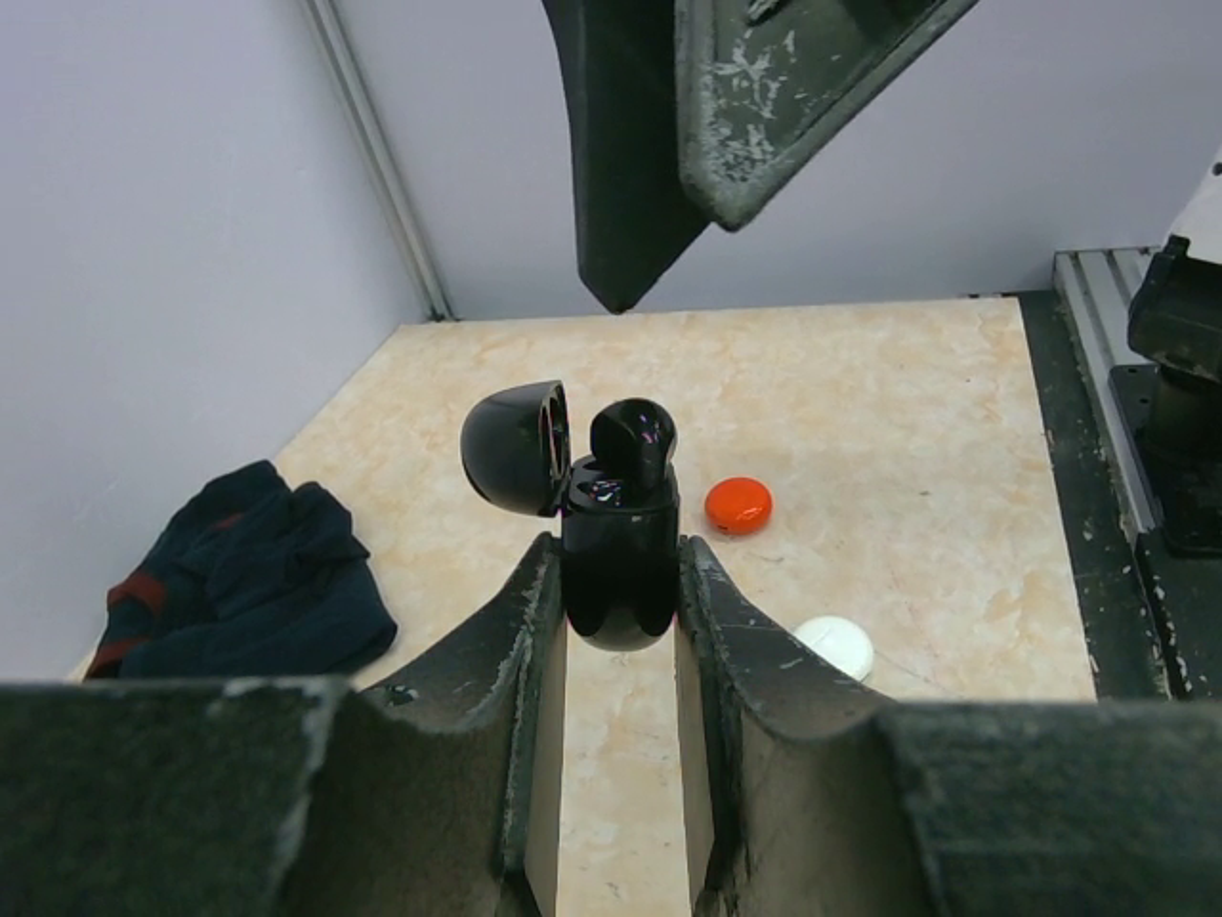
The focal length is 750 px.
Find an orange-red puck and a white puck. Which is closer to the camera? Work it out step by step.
Orange-red puck: pixel (736, 505), depth ≈ 53.8 cm
White puck: pixel (833, 639), depth ≈ 43.1 cm
Depths: 43.1 < 53.8
Answer: white puck
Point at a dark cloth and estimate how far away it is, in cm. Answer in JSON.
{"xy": [256, 583], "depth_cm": 53.4}
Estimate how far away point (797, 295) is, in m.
0.84
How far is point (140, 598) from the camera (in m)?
0.54
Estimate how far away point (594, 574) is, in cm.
12.2
